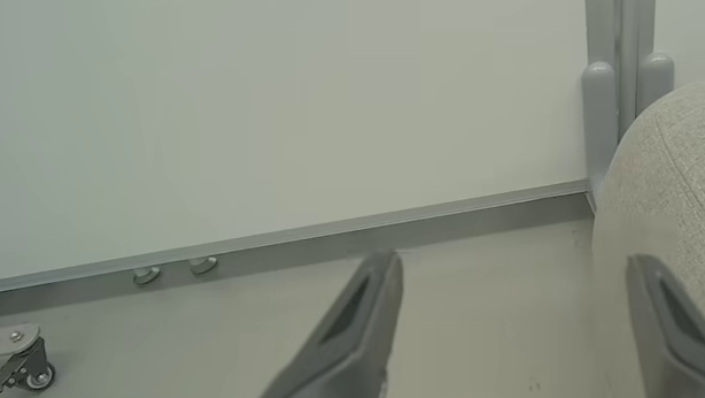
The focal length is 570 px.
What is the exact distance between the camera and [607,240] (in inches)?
13.25

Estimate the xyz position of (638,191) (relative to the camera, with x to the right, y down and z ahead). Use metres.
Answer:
(0.163, -0.005, 0.296)

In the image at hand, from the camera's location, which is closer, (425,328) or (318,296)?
(425,328)

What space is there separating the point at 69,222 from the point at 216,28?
0.34 metres

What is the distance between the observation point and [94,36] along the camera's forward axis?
0.64 m

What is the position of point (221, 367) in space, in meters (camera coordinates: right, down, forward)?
(-0.148, 0.198, 0.701)

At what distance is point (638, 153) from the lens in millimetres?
314

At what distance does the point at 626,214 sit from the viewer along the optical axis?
1.008 ft

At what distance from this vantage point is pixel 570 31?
567 millimetres

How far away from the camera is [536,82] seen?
604 mm

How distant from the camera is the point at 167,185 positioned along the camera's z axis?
0.74 meters

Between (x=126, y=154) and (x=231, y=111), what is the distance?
14.0 centimetres

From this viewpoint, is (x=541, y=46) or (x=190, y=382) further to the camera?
(x=190, y=382)

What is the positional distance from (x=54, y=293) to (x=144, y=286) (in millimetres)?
155

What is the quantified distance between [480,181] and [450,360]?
8.81 inches

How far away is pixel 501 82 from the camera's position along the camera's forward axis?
61.0 centimetres

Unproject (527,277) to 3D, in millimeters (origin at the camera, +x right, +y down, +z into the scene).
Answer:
(213, 97, 658)

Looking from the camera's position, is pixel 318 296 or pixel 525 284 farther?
pixel 318 296

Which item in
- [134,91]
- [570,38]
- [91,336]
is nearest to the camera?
[570,38]

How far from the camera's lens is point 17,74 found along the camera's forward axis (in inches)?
26.72

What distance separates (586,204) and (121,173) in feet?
1.92

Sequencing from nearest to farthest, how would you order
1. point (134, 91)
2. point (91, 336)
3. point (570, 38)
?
point (570, 38) → point (134, 91) → point (91, 336)

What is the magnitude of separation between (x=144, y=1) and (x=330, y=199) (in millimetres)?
282
